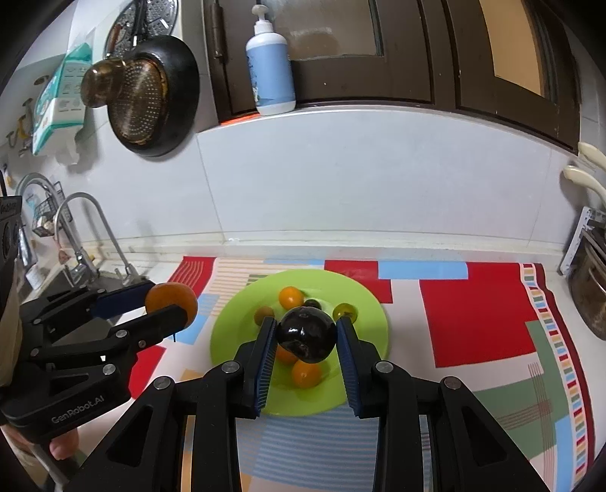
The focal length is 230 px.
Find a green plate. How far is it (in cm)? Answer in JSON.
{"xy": [335, 386], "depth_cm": 21.0}
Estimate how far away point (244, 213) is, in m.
0.375
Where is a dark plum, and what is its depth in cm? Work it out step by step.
Position in the image: (308, 335)
Edge pixels: (292, 354), (323, 311)
Size in pixels = sqrt((323 - 292)^2 + (354 - 311)^2) = 53 px
Physical size ≈ 2.6 cm
Depth = focal length * physical size / size in pixels = 230 * 2.6 / 53 = 11.3 cm
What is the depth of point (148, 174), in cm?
35.3
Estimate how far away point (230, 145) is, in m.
0.305
